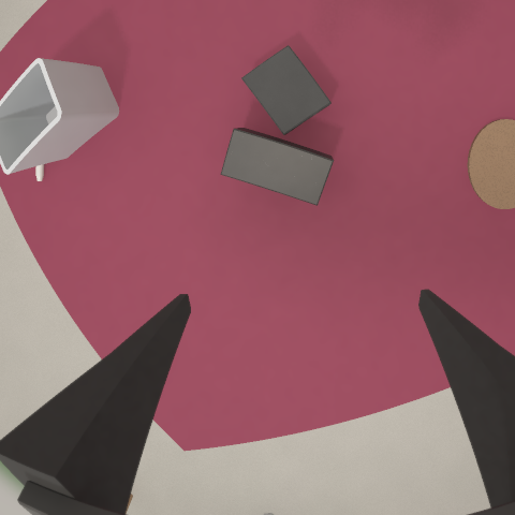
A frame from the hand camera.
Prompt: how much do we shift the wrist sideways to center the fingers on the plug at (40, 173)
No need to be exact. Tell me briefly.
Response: It's 299 millimeters to the left.

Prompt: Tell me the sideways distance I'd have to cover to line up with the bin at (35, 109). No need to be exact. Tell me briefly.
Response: Should be 275 millimeters to the left.

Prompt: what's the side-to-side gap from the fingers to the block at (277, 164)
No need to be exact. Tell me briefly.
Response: From here, 20 millimeters to the left.

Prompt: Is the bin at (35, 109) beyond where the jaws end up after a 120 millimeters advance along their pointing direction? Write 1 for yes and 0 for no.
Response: 1

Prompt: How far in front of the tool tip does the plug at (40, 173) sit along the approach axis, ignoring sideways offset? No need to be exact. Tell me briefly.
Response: About 204 millimeters along the axis.

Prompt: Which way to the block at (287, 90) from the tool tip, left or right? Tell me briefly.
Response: Left for the block at (287, 90).

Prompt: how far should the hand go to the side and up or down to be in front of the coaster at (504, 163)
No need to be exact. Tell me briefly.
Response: Correction is 197 millimeters to the right and 33 millimeters up.

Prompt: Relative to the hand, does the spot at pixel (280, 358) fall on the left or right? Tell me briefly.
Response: For the spot at pixel (280, 358), it's left.

